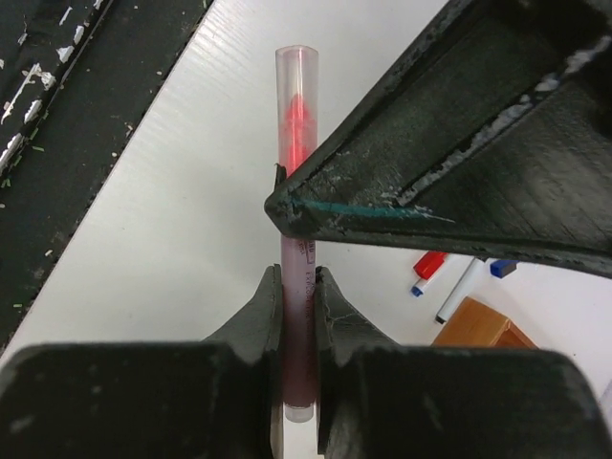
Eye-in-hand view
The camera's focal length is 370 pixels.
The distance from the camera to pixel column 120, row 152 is 21.7 cm.
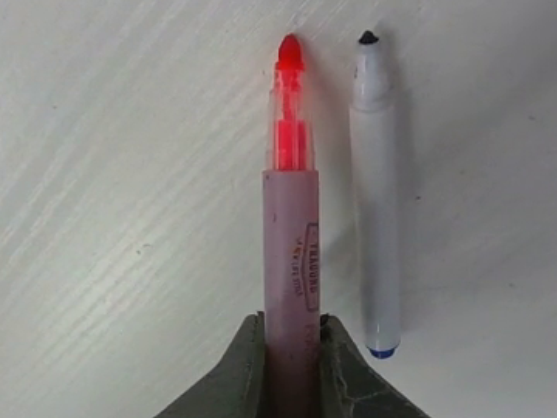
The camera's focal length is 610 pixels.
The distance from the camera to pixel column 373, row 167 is 12.3 cm.
